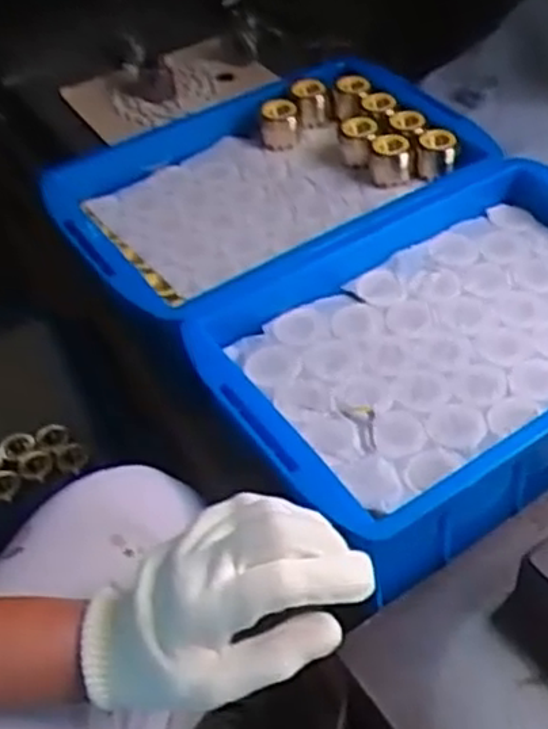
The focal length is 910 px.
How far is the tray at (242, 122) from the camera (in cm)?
79.9
